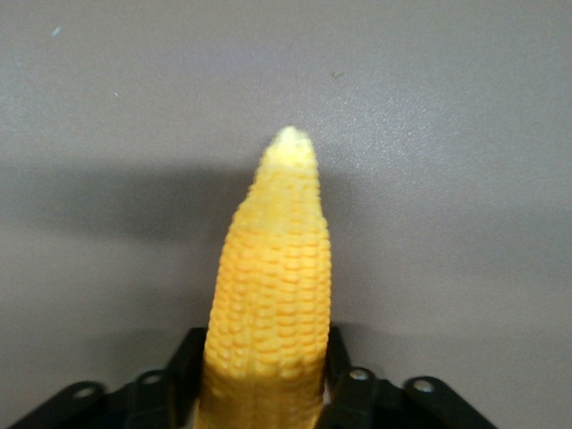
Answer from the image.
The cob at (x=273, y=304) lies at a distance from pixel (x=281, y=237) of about 2 centimetres.
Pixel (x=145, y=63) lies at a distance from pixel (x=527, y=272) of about 18 centimetres.
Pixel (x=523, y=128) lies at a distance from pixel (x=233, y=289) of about 13 centimetres.
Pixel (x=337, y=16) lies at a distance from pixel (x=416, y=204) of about 8 centimetres.
